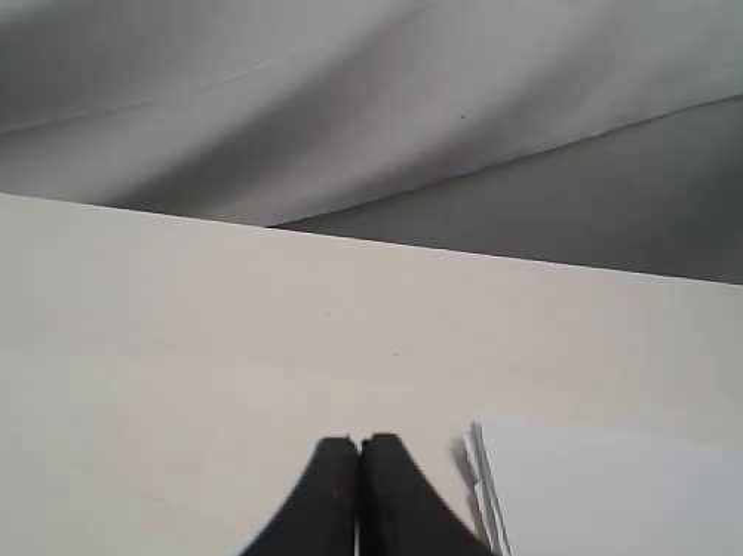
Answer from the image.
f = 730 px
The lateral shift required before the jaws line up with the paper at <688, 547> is 7.2 in right.
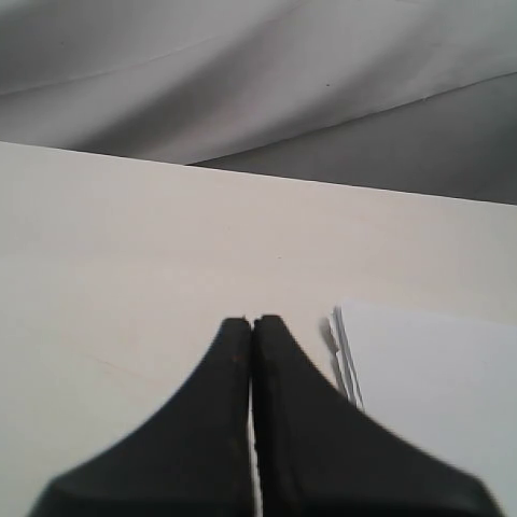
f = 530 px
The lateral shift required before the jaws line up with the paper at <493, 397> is 7.2 in right.
